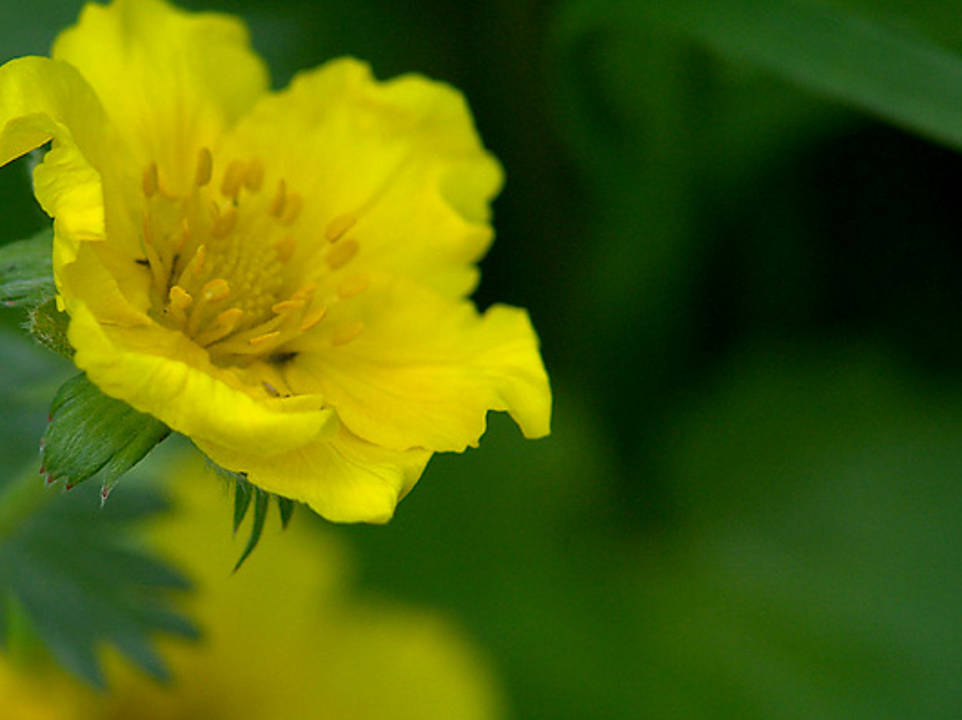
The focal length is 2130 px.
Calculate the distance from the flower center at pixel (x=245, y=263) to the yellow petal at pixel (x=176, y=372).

0.5 inches

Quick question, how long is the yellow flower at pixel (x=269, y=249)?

1.0 inches

